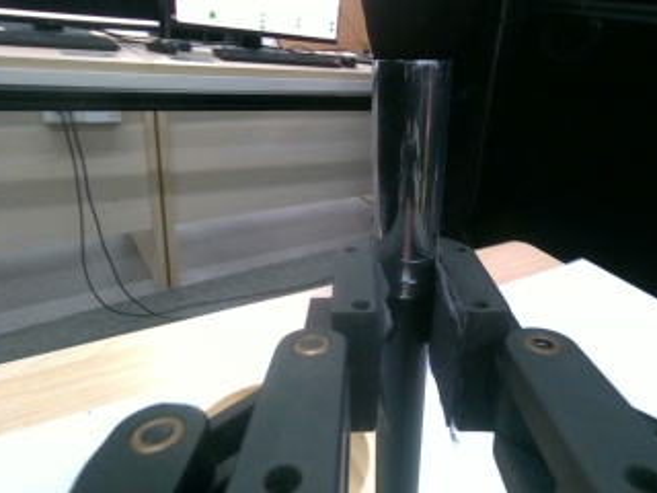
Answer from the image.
What's the depth to pixel (243, 296)?
a: 1.65 m
b: 0.77 m
c: 0.36 m
d: 3.53 m
a
Check whether the distance from the camera to pixel (142, 292) exceeds 2.9 m.
a: Yes
b: No
b
Is the camera closer to pixel (298, 95) than to pixel (23, 286)?
a: No
b: Yes
b
I'm trying to figure out if pixel (651, 354) or pixel (512, 169) is closer to the camera. Which?
a: pixel (651, 354)
b: pixel (512, 169)
a
